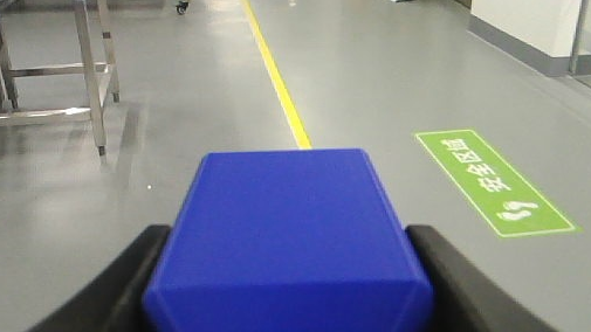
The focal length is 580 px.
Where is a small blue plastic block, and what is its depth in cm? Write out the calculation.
Pixel: (287, 297)
Edge pixels: (147, 289), (429, 285)
Span in the image = √((429 − 147)² + (289 − 285)²) = 282 px
True span ≈ 4.4 cm
Depth = focal length × true span ÷ span in the image = 580 × 4.4 ÷ 282 = 9.0 cm
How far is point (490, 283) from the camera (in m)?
0.097
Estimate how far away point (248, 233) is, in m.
0.103
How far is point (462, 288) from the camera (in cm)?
8.9
